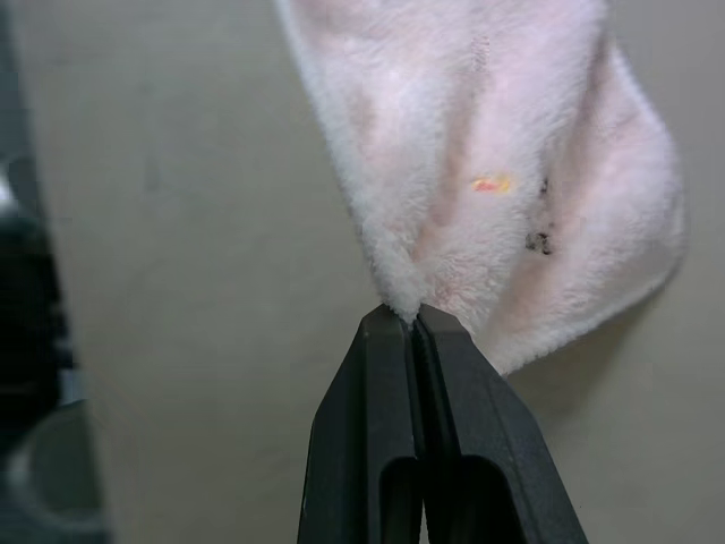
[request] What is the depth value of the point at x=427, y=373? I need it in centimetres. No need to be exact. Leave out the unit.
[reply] 7
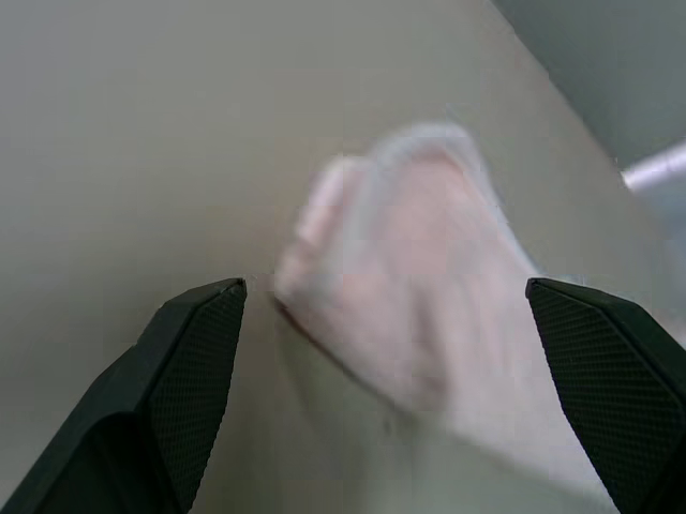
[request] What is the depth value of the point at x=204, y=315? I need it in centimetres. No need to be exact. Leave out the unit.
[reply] 8
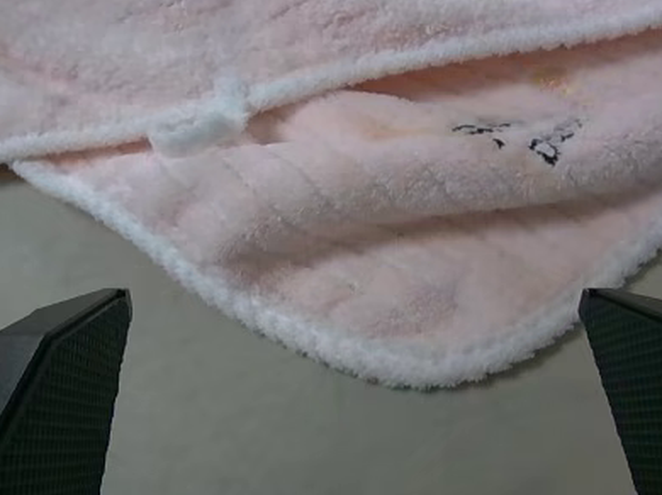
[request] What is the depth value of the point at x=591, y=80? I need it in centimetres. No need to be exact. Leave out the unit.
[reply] 22
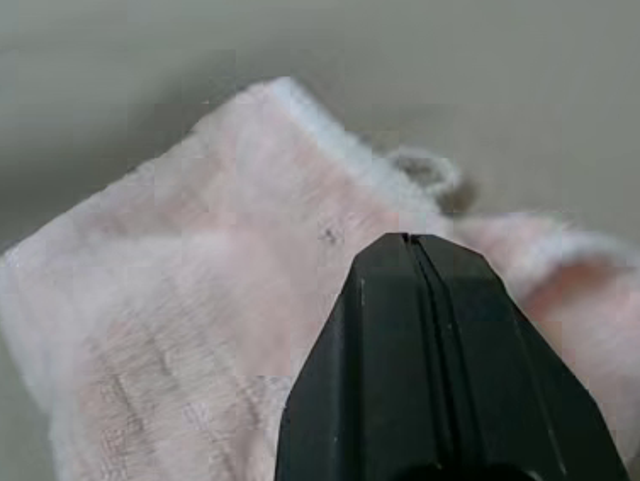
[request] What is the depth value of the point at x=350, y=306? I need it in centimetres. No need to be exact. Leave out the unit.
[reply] 7
